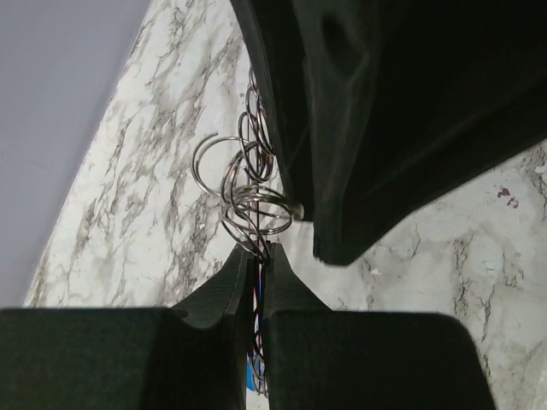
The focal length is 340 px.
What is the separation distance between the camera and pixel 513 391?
10.17 inches

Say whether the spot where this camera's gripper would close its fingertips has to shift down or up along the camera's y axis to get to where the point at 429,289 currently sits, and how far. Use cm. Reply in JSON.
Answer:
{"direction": "down", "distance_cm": 5.3}

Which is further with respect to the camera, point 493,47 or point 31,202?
point 31,202

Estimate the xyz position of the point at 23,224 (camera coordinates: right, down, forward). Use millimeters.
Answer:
(-419, 25, 549)

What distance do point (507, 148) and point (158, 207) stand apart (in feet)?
1.499

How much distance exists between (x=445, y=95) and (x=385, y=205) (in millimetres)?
31

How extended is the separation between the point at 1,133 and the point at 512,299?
66.6 centimetres

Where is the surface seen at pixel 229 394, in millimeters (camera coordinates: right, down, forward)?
(-10, 39, 70)

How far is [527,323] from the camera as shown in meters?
0.264

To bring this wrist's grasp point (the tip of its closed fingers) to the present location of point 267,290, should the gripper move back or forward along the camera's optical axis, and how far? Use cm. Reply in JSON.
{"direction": "back", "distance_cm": 5.8}

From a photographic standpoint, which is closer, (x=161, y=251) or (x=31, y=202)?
(x=161, y=251)

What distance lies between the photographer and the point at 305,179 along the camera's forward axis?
110mm

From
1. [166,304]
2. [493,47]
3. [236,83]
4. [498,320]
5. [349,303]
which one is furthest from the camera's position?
[236,83]

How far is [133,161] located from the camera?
0.525m

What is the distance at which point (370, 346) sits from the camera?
31 millimetres

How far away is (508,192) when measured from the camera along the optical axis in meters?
0.290

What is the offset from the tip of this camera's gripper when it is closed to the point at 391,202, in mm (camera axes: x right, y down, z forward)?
(38, -21, -59)

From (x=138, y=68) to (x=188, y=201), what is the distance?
0.950 feet

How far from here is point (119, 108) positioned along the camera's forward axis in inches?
22.69

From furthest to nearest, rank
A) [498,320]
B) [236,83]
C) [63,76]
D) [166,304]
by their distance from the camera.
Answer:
[63,76], [236,83], [166,304], [498,320]

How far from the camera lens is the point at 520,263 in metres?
0.275

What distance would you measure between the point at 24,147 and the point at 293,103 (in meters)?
0.591

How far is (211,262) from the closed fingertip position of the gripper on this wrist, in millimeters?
277

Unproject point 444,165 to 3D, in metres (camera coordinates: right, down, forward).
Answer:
(0.043, -0.011, 0.086)

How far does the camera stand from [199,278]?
415 mm

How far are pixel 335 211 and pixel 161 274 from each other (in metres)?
0.406
